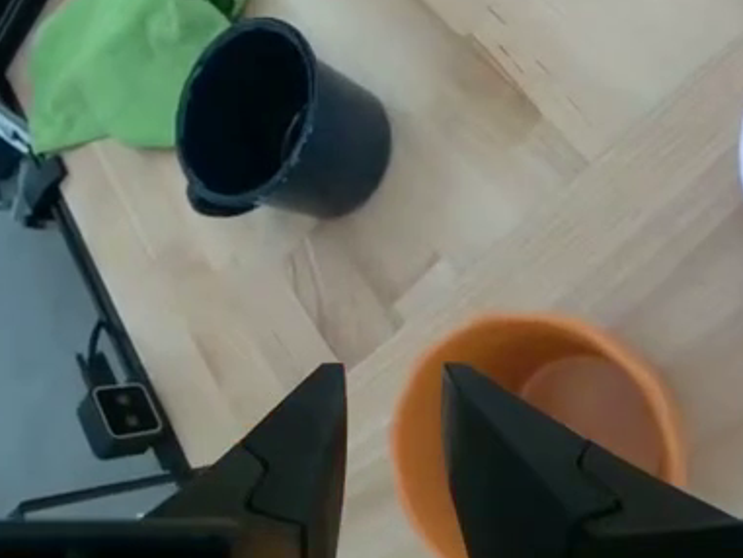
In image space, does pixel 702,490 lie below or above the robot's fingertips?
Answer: Below.
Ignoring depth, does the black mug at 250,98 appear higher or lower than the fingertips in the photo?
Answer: Higher.
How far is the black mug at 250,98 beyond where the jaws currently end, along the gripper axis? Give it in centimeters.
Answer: About 29.1 cm.
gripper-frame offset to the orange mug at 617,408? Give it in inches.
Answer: Right 3.9 in, down 3.2 in, forward 4.8 in.
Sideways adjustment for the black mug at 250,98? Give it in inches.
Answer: Left 2.6 in.
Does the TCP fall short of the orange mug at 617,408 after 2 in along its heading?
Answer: Yes.
